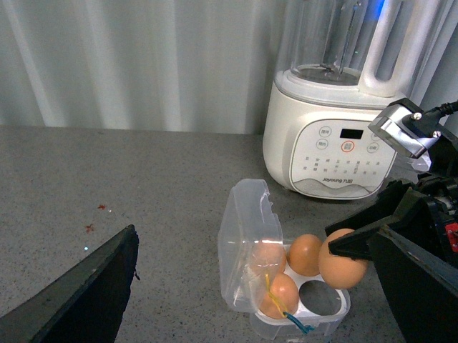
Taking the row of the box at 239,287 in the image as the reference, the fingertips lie above it.
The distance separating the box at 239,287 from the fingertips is 15.0 cm.
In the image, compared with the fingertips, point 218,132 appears higher.
